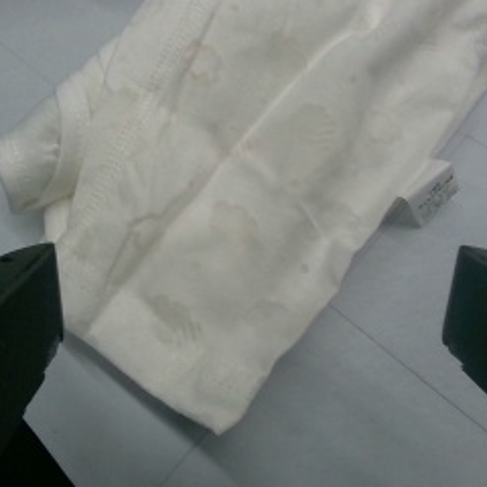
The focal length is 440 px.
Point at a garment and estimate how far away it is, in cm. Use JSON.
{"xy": [214, 159], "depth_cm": 16.2}
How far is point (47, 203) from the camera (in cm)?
17.6
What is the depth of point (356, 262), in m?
0.168
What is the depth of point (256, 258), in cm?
15.6
